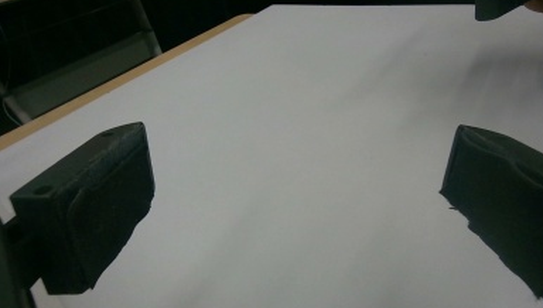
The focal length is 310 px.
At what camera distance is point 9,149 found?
35.3 centimetres

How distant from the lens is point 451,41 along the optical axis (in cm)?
38.0

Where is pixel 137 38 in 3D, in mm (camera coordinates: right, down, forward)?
(-752, -650, 1710)

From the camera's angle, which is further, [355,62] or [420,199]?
[355,62]

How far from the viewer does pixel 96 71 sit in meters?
1.61

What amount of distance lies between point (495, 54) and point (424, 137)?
183mm

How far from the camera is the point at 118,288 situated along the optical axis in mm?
191

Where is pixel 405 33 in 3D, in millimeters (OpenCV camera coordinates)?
(188, -170, 423)

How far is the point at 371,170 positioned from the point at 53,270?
20.8 cm

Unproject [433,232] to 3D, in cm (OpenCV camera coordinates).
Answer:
(9.8, 4.7, 18.4)

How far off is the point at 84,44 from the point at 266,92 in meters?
1.83

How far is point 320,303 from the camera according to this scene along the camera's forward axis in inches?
6.46

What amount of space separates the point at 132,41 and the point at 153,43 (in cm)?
11.1

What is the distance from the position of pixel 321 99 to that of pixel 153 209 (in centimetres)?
19.5

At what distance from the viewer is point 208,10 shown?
2438mm

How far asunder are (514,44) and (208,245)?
0.40 meters

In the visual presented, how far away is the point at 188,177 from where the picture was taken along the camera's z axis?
0.26 meters

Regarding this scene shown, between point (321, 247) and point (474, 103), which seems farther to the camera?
point (474, 103)

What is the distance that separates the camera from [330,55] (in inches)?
15.99

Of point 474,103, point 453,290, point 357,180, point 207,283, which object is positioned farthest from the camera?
point 474,103

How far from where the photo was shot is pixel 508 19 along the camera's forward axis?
0.41 meters

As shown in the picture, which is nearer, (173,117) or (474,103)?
(474,103)

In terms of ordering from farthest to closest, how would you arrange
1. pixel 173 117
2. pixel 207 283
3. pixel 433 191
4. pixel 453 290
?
pixel 173 117
pixel 433 191
pixel 207 283
pixel 453 290
